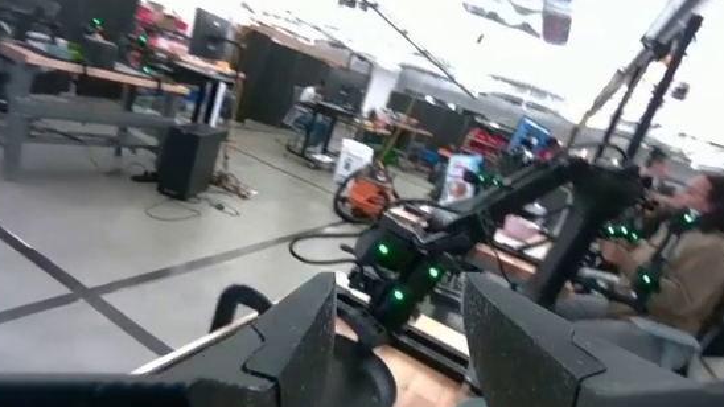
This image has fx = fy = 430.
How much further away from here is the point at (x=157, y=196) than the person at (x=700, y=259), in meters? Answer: 1.90
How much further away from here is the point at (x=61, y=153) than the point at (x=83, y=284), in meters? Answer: 1.61
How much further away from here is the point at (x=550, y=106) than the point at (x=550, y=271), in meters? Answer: 4.53
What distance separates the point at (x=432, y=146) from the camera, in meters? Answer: 5.53
